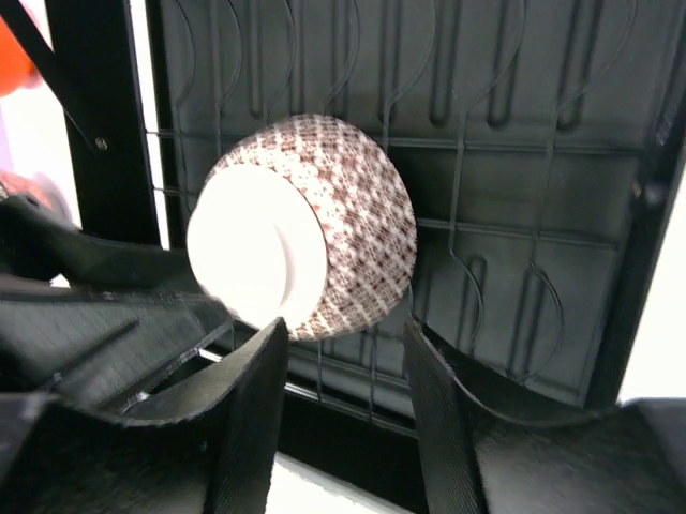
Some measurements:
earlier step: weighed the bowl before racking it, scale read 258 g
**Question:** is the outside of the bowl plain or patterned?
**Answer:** patterned

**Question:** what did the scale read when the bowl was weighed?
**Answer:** 258 g

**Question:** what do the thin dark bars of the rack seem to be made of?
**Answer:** coated metal wire

**Question:** Depth-wise, the point at x=29, y=457 or the bowl at pixel x=354, y=214: which comes first?
**Answer:** point at x=29, y=457

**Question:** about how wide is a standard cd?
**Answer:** a standard cd is about 12 cm across.

**Question:** What is the Euclidean distance between the point at x=29, y=457 and the bowl at pixel x=354, y=214, in inches? Digits only.
**Answer:** 5

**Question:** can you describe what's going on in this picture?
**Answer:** a bowl with a reddish-brown and white design is tipped on its side in a black wire rack with a dark ridged tray under it. two dark gripper fingers reach in from the bottom edge. a bright white surface shows around the rack, with a blurry orange-red thing in the top left corner.

